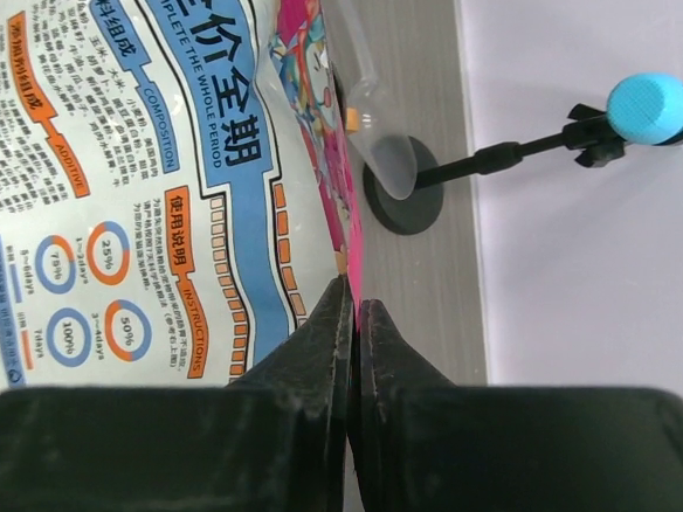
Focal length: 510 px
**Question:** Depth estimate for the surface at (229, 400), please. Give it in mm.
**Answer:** about 35 millimetres

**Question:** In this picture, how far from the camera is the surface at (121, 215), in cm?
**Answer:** about 19.0 centimetres

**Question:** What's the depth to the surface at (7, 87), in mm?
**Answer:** about 199 millimetres

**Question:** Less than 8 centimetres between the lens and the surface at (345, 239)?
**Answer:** no

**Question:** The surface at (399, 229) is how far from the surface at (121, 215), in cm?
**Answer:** about 37.2 centimetres

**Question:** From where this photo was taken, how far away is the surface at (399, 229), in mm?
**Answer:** about 534 millimetres

